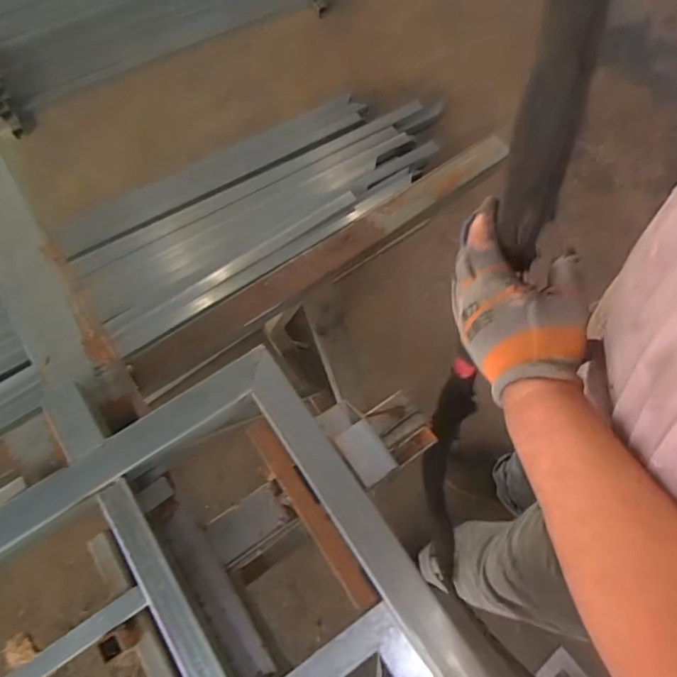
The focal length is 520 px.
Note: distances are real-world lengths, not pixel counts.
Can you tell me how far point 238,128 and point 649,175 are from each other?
4.138 feet

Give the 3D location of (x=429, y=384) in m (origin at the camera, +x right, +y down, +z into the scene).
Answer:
(0.236, 0.120, 1.347)

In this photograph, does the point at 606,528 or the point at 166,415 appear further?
the point at 166,415

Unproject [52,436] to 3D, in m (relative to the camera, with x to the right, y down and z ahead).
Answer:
(-0.306, 0.104, 0.555)

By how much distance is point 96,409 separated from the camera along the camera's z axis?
0.568m

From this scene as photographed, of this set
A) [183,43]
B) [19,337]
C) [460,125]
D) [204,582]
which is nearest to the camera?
[204,582]

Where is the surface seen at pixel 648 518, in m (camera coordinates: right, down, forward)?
(0.191, 0.111, 0.320)

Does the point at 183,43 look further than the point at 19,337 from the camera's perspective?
Yes

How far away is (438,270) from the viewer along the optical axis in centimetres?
149.4

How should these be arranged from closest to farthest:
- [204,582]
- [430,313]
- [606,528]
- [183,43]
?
[606,528]
[204,582]
[430,313]
[183,43]

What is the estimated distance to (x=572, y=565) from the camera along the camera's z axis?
13.34 inches

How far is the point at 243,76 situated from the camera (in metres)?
1.976

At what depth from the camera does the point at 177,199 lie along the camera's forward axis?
1.542m

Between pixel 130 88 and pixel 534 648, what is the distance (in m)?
1.985

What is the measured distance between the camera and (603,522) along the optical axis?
0.325m

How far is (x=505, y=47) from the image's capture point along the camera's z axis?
5.487ft

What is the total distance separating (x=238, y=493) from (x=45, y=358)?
2.684 ft

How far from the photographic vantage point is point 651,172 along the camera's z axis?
158.1cm

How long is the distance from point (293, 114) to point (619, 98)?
1.034 m

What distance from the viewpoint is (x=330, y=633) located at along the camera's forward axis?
1.171 metres

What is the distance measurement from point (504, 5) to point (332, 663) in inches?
77.13

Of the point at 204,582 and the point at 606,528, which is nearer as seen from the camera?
the point at 606,528

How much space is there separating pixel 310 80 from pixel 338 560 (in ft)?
5.099
